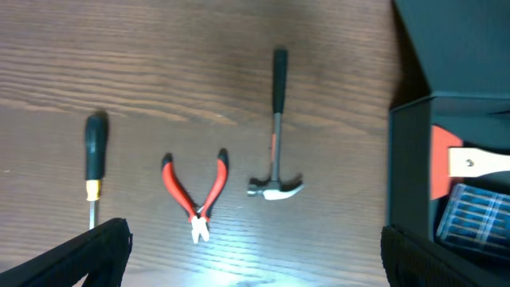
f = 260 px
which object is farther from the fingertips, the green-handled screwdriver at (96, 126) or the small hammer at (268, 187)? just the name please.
green-handled screwdriver
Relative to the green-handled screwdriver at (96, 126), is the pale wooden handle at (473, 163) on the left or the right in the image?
right
